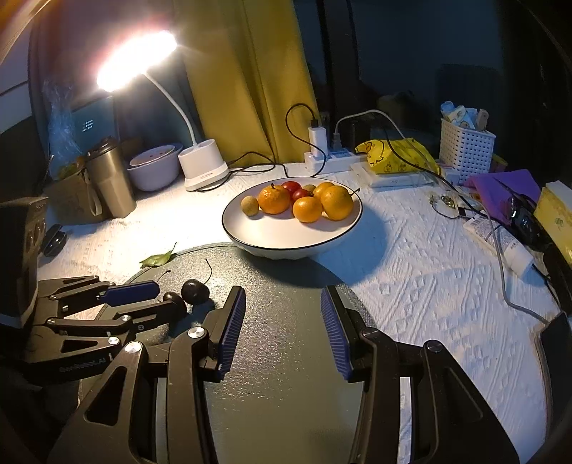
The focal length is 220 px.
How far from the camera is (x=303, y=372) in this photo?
0.143 m

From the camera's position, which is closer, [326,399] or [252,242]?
[326,399]

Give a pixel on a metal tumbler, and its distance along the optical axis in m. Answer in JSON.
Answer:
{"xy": [109, 178], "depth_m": 0.323}

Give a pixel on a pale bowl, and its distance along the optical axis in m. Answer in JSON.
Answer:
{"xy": [154, 170], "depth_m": 0.403}

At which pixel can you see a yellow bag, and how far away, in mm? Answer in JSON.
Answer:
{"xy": [383, 160], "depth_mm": 323}

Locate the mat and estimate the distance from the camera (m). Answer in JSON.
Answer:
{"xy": [286, 357], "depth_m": 0.155}

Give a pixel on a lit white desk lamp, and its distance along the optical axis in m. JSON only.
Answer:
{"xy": [204, 168], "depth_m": 0.451}

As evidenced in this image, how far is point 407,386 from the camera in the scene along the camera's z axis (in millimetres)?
118

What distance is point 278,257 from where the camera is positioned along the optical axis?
21.9 cm

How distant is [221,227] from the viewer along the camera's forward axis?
0.311m

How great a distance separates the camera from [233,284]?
22.2cm

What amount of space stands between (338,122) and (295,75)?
128 mm

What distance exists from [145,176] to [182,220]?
0.178 meters

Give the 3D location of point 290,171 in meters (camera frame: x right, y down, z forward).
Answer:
(0.015, -0.130, 0.447)

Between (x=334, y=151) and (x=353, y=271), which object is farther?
(x=334, y=151)

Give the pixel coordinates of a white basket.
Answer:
(465, 146)

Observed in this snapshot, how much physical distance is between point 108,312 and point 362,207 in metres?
0.341

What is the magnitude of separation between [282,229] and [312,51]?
411 millimetres

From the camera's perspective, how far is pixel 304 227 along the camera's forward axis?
0.910ft

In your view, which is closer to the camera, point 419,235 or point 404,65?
point 419,235

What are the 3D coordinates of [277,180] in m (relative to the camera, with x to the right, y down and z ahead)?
(-0.009, -0.084, 0.346)

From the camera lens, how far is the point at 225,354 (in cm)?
7.2

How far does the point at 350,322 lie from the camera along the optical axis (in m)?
0.086
